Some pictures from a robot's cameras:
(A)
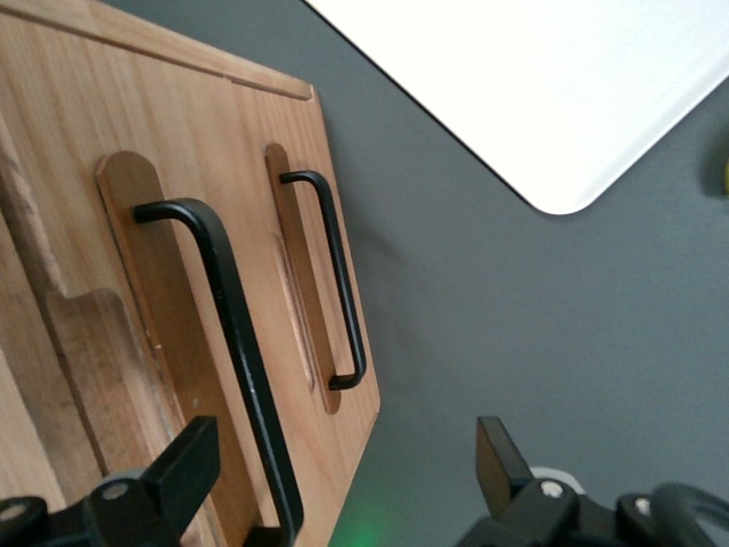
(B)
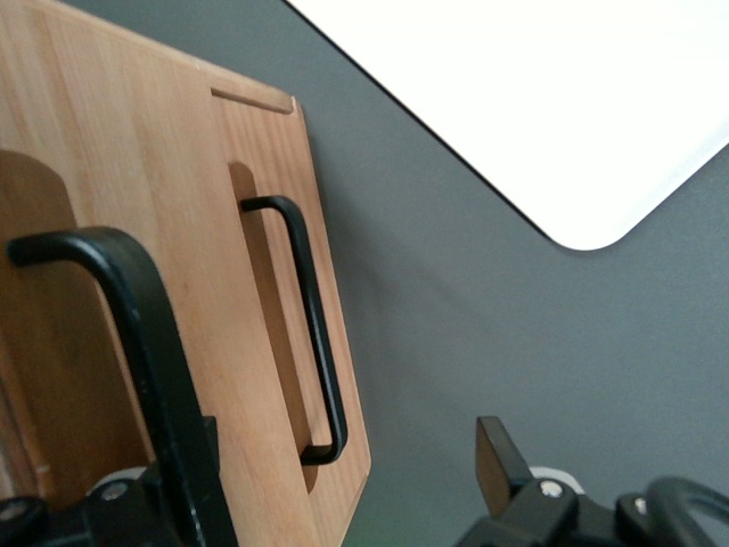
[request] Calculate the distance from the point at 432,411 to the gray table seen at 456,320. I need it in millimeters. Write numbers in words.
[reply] Ninety millimetres.
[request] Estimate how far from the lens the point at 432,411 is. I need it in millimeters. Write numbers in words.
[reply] Three hundred ninety-four millimetres.
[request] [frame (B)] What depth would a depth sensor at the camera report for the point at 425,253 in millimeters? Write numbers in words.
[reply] Three hundred sixty-three millimetres.
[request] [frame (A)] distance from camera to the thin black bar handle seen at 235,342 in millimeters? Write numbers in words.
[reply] One hundred seventy-seven millimetres.
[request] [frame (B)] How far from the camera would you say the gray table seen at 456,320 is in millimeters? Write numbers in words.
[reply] Three hundred sixty-nine millimetres.
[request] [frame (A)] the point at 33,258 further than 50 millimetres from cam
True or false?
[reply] True.
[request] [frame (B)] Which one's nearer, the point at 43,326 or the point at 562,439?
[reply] The point at 43,326.
